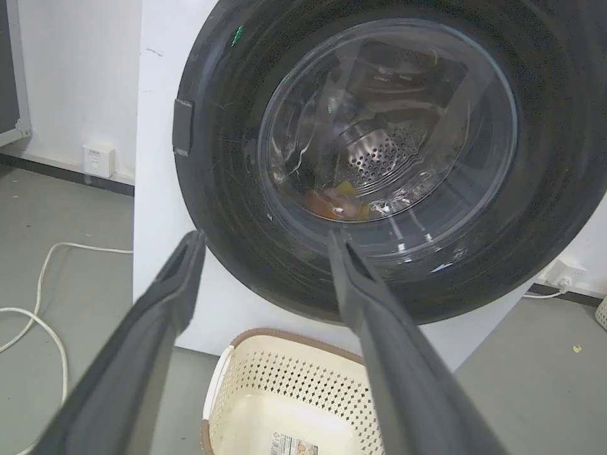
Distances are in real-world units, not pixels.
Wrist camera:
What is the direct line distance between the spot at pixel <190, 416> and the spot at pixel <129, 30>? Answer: 94.1 cm
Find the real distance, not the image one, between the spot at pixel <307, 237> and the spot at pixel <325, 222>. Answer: 3.8 cm
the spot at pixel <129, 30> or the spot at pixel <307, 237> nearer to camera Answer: The spot at pixel <307, 237>
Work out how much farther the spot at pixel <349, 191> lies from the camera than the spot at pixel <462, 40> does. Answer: 13.4 cm
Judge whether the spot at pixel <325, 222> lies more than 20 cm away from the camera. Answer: Yes
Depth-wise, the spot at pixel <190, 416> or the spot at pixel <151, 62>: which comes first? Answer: The spot at pixel <151, 62>
